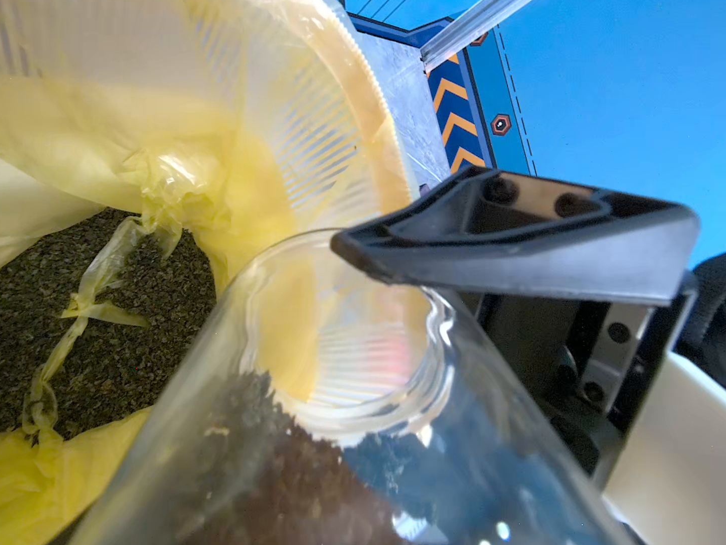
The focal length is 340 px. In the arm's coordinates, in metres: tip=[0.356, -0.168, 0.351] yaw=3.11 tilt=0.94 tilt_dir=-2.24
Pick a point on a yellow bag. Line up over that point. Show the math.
Yellow bag: pixel (166, 86)
Where the gripper would land: (146, 369)
Gap right in the image ≈ -0.042 m (measured in the arm's xy plane; from this camera angle, the point appears right of the landing spot)
Gap up in the image ≈ 0.151 m
Image right, in the arm's axes = (cos(yaw), sin(yaw)) = (cos(3.11), sin(3.11)) = (-1.000, 0.032)
Image up, in the arm's axes = (-sin(yaw), cos(yaw)) = (-0.032, -1.000)
Move = gap right × image right + gap up × image up = -0.042 × (-1.000, 0.032) + 0.151 × (-0.032, -1.000) = (0.037, -0.152) m
New position = tip + move = (0.356, -0.168) + (0.037, -0.152) = (0.393, -0.320) m
Distance to move = √(0.037² + (-0.152)²) = 0.156 m
Lined up before moving (within 0.02 m)? 0.156 ≥ 0.02, so no
